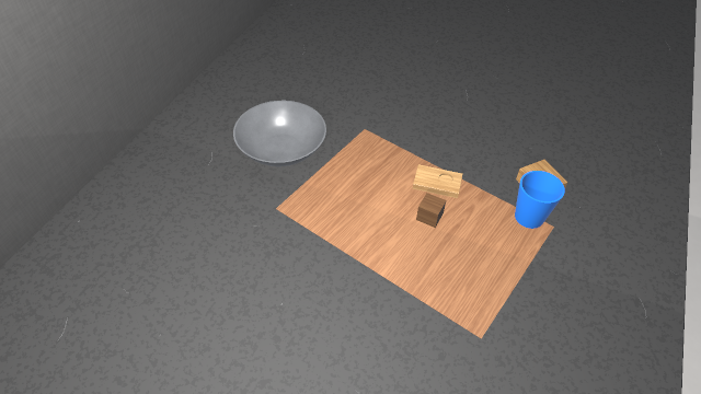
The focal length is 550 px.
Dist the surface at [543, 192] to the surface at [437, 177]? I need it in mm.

About 186 mm.

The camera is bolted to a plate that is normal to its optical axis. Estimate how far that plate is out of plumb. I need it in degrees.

About 49 degrees.

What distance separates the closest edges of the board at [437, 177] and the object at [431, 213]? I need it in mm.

About 35 mm.

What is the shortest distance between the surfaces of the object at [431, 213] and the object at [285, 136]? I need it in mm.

About 214 mm.

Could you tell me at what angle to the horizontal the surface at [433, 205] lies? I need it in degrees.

About 1 degree.

